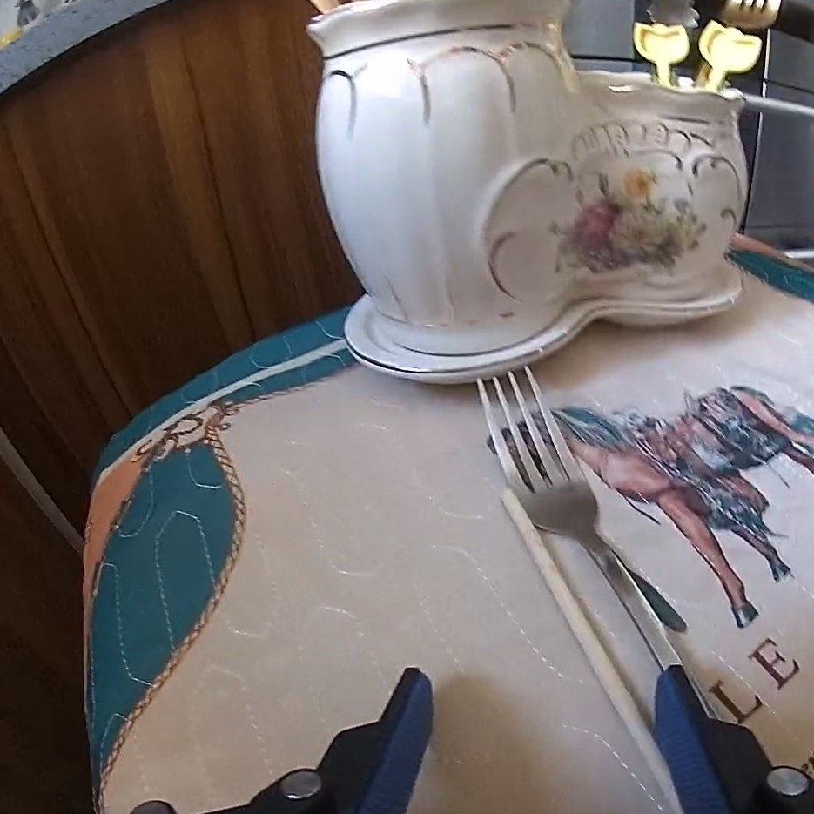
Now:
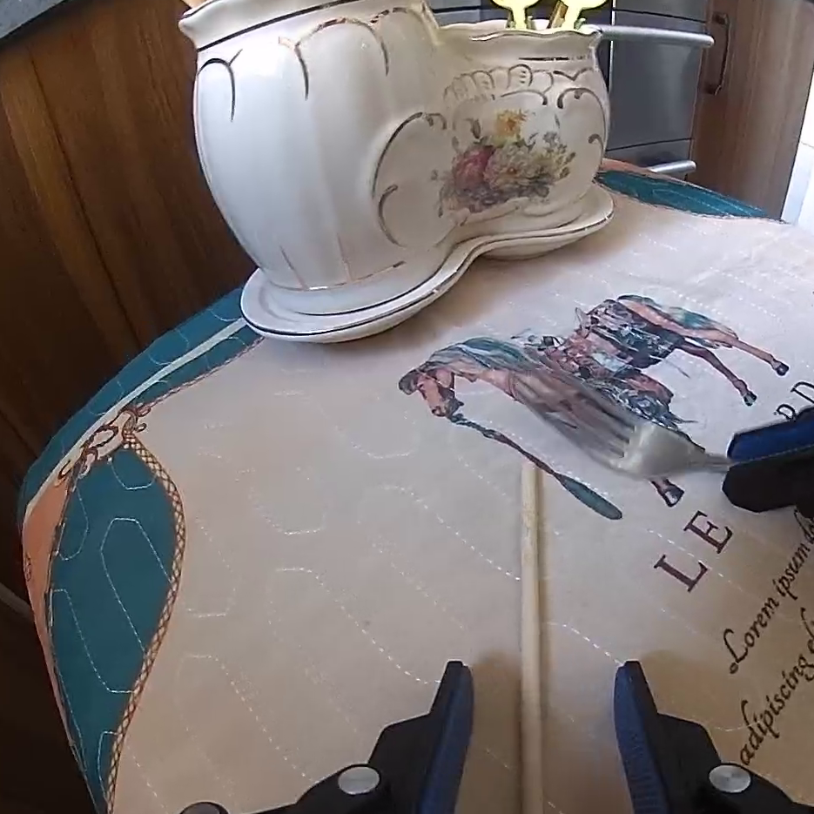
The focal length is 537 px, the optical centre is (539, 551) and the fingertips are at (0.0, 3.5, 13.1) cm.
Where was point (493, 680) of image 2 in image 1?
[508, 768]
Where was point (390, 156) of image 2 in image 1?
[508, 200]
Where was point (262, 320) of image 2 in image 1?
[361, 346]
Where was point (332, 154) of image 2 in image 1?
[447, 188]
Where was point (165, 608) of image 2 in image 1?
[204, 614]
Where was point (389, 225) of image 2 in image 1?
[500, 272]
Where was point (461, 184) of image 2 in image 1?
[583, 240]
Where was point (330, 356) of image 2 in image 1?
[423, 397]
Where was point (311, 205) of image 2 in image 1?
[421, 237]
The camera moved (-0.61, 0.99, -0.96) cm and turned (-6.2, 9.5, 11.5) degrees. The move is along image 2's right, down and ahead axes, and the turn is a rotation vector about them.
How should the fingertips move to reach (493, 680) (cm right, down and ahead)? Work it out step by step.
Match in image 1: (508, 768)
Lens distortion: too large to triangulate
Estimated depth ≈ 12.9 cm
Right of the camera = (x - centre x) * depth / focal length = (493 - 539) * 12.9 / 537 = -1.1 cm
Down from the camera = (y - centre y) * depth / focal length = (680 - 551) * 12.9 / 537 = 3.1 cm
From the fingertips = (right, down, depth) - fingertips = (-1.1, 3.1, 12.9) - (0.0, 3.5, 13.1) = (-1.1, -0.4, -0.2) cm
Between the fingers? yes
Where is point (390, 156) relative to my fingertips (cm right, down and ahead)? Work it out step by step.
Match in image 1: (508, 200)
Lens distortion: too large to triangulate
Estimated depth ≈ 12.7 cm
Right of the camera ≈ -4.6 cm
Down from the camera ≈ -12.1 cm
From the fingertips = (right, down, depth) - fingertips = (-4.6, -12.1, 12.7) - (0.0, 3.5, 13.1) = (-4.6, -15.6, -0.4) cm
Between the fingers? no
